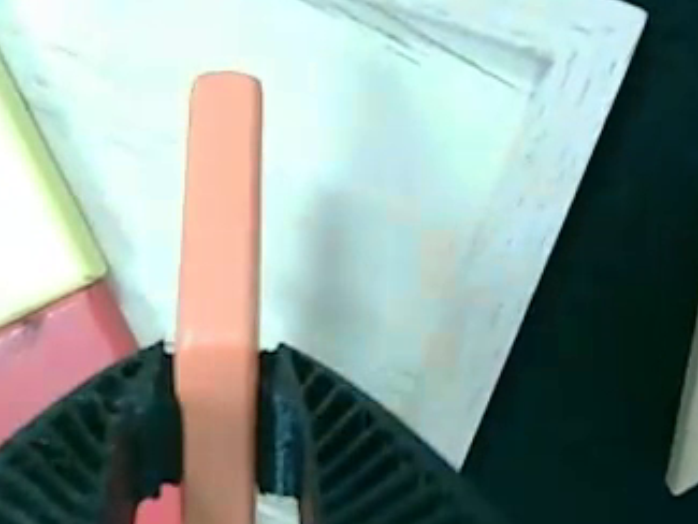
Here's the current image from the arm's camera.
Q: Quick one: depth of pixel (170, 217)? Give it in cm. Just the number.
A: 15.2
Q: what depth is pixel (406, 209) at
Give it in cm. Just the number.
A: 15.0
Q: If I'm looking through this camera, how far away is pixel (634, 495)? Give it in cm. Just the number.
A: 15.7
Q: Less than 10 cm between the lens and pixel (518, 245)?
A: No.
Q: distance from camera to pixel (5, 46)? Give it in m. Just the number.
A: 0.147
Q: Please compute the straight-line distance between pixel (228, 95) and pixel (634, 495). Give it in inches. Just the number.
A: 3.5
